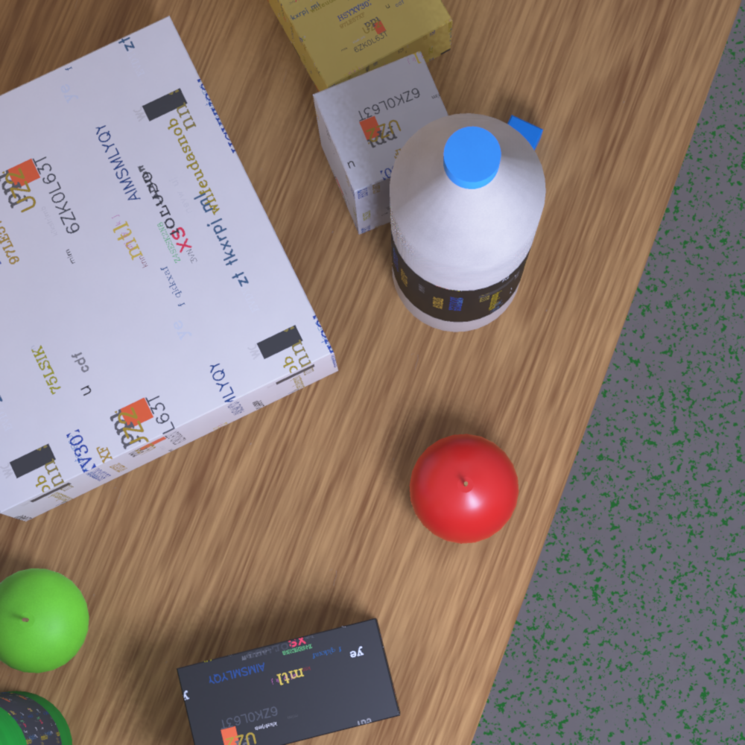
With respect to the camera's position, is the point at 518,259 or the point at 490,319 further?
the point at 490,319

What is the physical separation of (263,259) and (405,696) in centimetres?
30.4

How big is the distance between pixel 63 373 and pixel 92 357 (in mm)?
21

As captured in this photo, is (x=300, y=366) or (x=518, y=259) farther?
(x=300, y=366)

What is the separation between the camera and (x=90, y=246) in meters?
1.243

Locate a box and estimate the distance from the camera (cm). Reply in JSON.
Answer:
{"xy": [374, 131], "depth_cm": 120.7}

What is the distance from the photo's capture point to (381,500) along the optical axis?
1303mm

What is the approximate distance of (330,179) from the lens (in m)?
1.334

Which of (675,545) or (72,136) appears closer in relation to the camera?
(72,136)

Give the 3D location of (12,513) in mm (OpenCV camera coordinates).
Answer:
(-231, 91, 1246)

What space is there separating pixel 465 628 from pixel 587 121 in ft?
1.171

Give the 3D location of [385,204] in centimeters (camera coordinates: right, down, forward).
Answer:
(0.9, -11.0, 127.1)

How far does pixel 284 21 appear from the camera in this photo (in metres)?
1.321

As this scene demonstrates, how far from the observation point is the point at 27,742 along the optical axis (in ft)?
3.741

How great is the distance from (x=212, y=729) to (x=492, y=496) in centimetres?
23.0

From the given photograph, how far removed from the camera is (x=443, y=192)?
1.046 meters

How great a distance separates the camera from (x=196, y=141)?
125.2 cm

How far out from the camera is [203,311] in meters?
1.236
